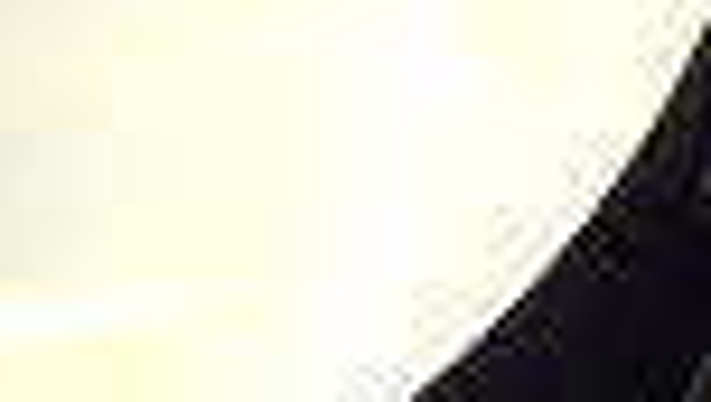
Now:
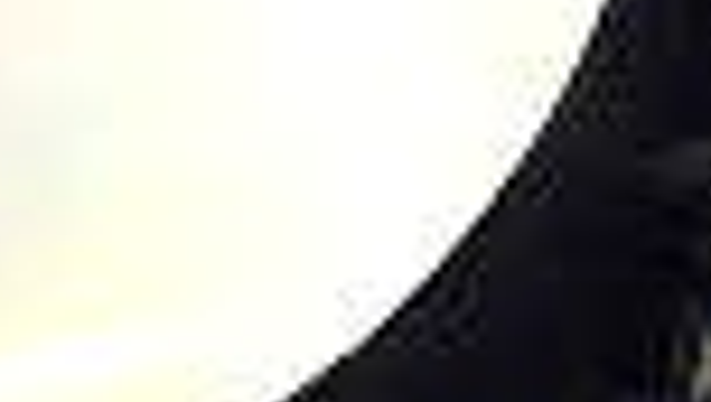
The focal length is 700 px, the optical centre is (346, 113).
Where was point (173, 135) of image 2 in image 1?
[129, 206]
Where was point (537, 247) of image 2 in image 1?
[567, 259]
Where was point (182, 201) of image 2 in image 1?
[139, 286]
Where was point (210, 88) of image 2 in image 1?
[184, 147]
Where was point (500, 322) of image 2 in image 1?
[519, 333]
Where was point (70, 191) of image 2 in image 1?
out of view
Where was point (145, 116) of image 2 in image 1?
[92, 181]
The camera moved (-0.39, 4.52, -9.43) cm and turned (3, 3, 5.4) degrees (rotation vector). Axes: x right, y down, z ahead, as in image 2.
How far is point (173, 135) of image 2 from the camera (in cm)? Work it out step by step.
Same point in image 1: (129, 206)
Lens distortion: small
Corrected for the turn = (129, 206) rotated by (-3, -3, -5.4) degrees = (98, 268)
Parallax in y = 268 - 135 = 133 px
Pixels from centre = 268 - 113 = 155 px
Depth = (focal length * move down - pixels from centre * move ahead) / parallax = (700 * 4.52 - 155 * (-9.43)) / 133 = (3164 - (-1461.65)) / 133 = 4625.65 / 133 = 34.8 cm
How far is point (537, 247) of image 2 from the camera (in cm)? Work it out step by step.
Same point in image 1: (567, 259)
Lens distortion: too large to triangulate
Estimated depth ~ 165.6 cm
